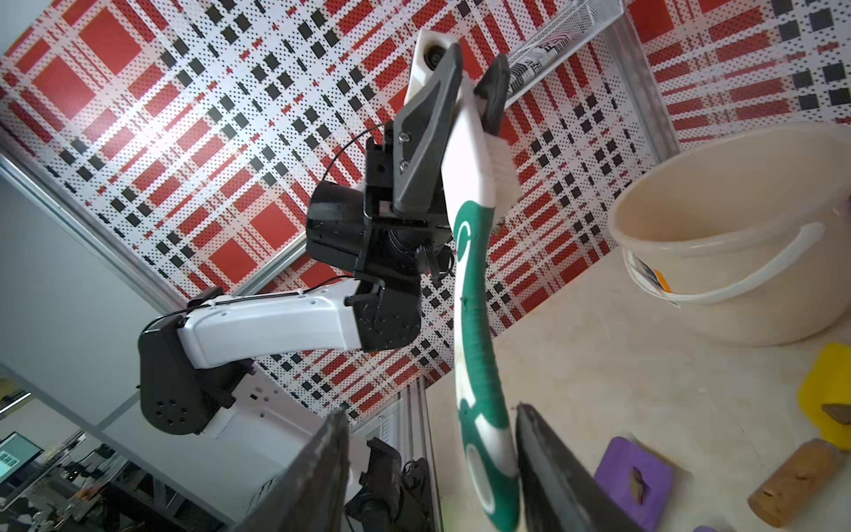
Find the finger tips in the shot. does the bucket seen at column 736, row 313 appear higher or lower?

In the shot, the bucket seen at column 736, row 313 appears higher than the finger tips.

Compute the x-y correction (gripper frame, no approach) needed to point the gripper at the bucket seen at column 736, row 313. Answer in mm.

The gripper should go 339mm to the right and 108mm down.

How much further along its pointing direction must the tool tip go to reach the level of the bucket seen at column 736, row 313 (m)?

It's 0.211m.

